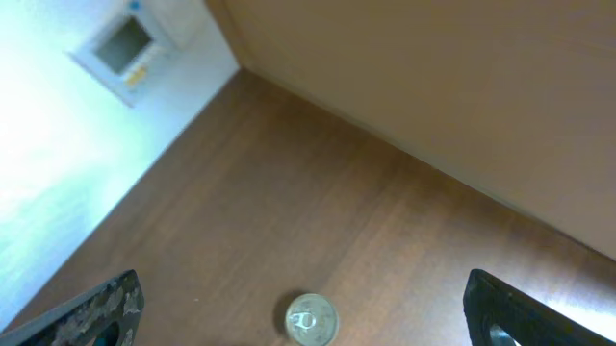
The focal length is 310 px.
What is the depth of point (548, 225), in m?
0.47
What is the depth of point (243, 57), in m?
0.67
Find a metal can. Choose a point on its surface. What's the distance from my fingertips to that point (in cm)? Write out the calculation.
Where the fingertips would meet: pixel (304, 286), depth ~ 9.5 cm
Metal can: pixel (311, 317), depth ~ 45.2 cm
Forward = object depth - fingertip depth = 45.2 - 9.5 = 35.7 cm
Right of the fingertips ~ 0.9 cm
Down from the fingertips ~ 17.7 cm
Total distance = sqrt(forward**2 + right**2 + down**2) = sqrt(35.7**2 + 0.9**2 + 17.7**2) = 39.9 cm
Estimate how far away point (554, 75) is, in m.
0.29
